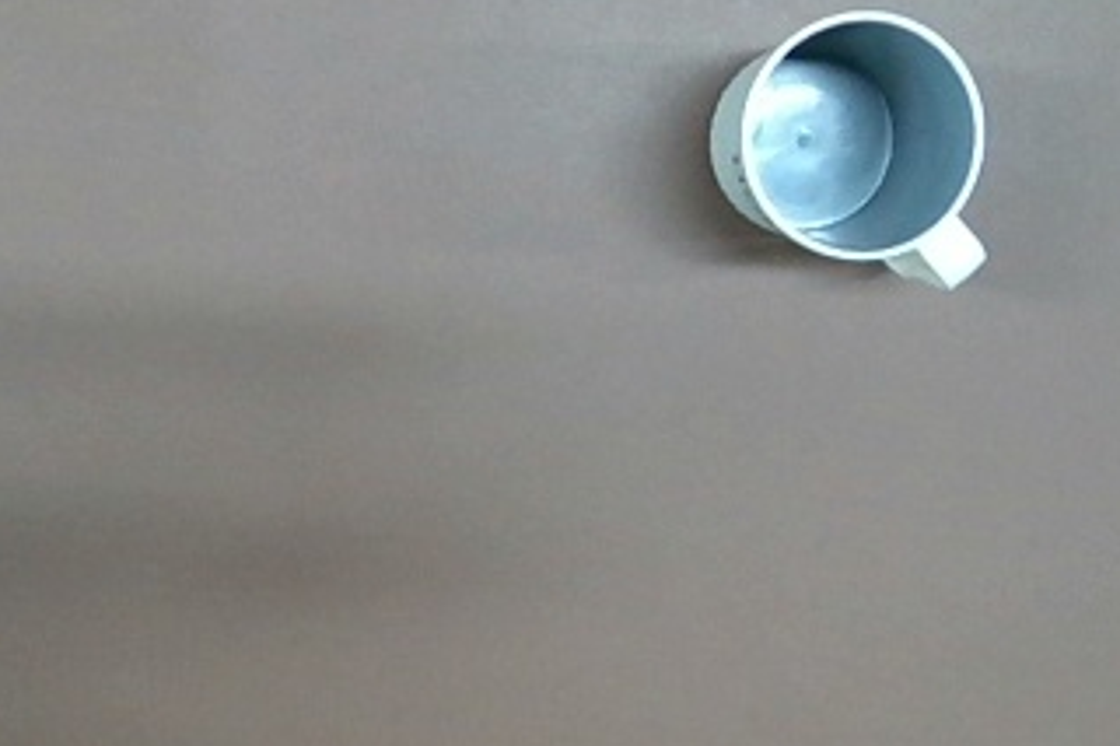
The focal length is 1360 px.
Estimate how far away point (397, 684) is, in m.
0.59
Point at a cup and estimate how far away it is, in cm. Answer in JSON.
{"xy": [848, 131], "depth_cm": 53.5}
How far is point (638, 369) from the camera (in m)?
0.56
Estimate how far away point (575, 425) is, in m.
0.57
